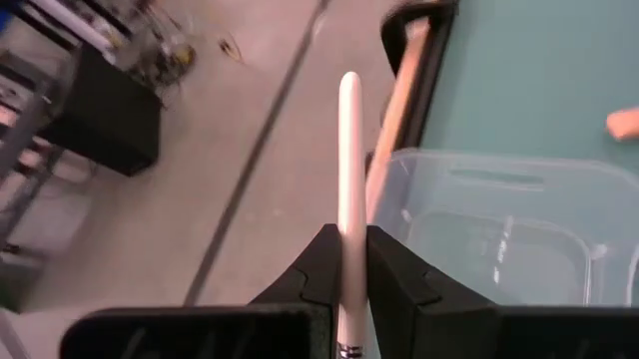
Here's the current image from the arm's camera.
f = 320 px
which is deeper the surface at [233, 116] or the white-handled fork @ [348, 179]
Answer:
Between the surface at [233, 116] and the white-handled fork @ [348, 179], the one lying at greater depth is the surface at [233, 116].
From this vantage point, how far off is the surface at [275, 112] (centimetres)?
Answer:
The surface at [275, 112] sits 171.6 centimetres from the camera.
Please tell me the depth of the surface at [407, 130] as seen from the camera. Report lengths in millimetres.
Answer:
Relative to the camera, the surface at [407, 130] sits at a depth of 290 millimetres.
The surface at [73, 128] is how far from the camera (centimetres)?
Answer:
Relative to the camera, the surface at [73, 128] sits at a depth of 165.1 centimetres.
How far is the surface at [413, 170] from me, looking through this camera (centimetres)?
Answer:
The surface at [413, 170] sits 28.5 centimetres from the camera.
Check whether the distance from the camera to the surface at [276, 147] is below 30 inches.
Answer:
no
